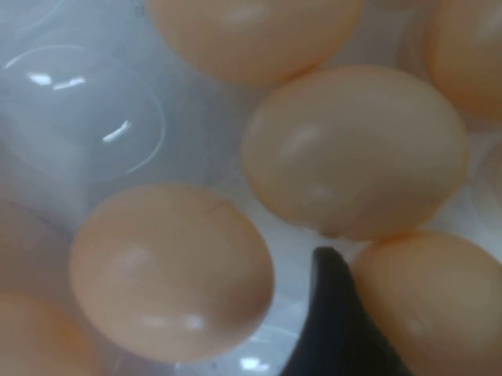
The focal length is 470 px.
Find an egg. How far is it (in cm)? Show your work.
Pixel: (354, 153)
Opposite edges: (243, 169), (466, 137)
Apparent size = sqrt((466 - 243)^2 + (169 - 137)^2) = 225 px
Physical size: about 5.8 cm
Distance = focal length * physical size / apparent size = 470 * 5.8 / 225 = 12.1 cm
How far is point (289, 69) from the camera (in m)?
0.126
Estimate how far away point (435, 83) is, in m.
0.129
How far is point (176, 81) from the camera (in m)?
0.151
